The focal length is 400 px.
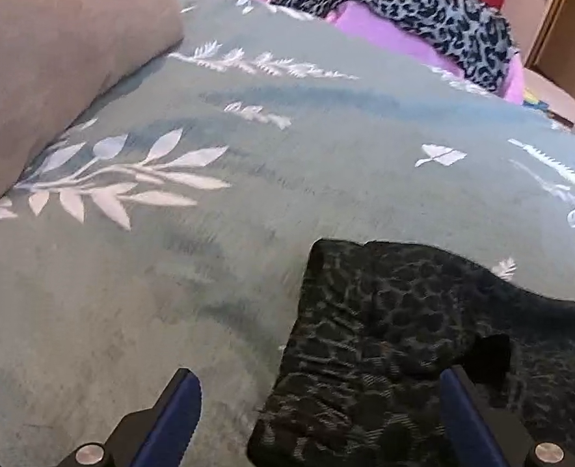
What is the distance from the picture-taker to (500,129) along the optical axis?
22.06 inches

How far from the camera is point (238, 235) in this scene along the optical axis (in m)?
0.258

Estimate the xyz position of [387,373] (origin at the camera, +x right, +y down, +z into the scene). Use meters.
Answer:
(0.042, 0.059, 0.158)

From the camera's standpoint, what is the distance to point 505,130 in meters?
0.566

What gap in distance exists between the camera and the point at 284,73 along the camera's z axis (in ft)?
1.565

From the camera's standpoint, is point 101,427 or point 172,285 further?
point 172,285

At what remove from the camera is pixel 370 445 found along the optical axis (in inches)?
4.93

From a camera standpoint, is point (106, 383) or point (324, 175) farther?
point (324, 175)

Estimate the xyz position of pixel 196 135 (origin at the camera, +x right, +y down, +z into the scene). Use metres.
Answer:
(-0.078, -0.084, 0.331)

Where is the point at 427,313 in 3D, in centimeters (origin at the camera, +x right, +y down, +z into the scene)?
(6.8, 3.9, 18.5)

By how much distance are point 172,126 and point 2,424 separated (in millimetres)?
269

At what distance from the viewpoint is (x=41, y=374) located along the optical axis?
0.475 ft

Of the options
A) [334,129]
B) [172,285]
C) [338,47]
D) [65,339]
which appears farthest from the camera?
[338,47]

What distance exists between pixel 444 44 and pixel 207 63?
71.4 cm

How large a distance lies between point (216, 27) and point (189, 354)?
1.690 feet

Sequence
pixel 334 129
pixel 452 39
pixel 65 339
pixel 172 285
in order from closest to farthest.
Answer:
pixel 65 339 < pixel 172 285 < pixel 334 129 < pixel 452 39

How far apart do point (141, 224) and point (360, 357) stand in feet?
0.521

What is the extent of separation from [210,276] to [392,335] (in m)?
0.109

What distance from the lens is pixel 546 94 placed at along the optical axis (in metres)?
1.805

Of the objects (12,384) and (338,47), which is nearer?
(12,384)

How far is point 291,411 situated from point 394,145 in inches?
13.50

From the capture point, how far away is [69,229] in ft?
0.733

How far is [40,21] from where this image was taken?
0.231m
